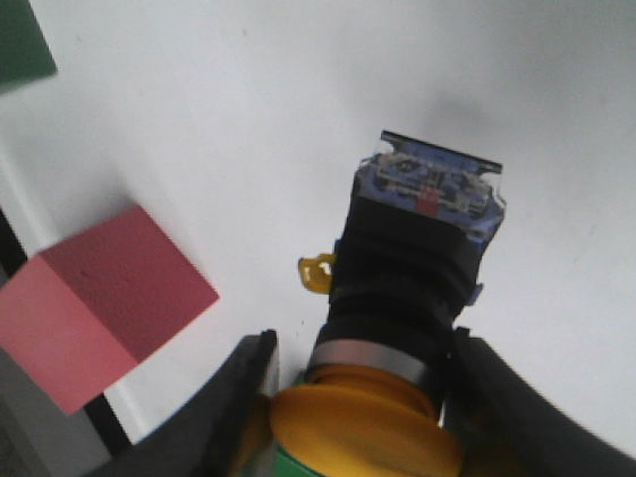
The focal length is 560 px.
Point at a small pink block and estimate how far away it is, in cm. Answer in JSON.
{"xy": [107, 295], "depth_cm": 22.1}
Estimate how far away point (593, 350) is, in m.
0.216
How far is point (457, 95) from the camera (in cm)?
19.5
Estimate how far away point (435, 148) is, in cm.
12.6
